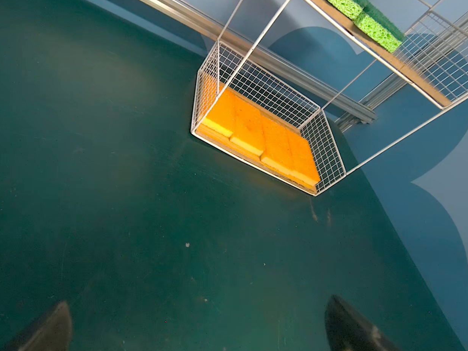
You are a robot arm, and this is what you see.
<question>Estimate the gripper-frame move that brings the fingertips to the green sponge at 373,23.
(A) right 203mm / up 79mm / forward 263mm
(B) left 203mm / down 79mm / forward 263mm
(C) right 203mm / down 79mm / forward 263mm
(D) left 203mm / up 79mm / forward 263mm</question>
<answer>A</answer>
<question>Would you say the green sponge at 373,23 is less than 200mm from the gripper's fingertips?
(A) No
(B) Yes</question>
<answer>A</answer>
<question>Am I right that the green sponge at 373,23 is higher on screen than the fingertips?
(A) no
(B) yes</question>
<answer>B</answer>
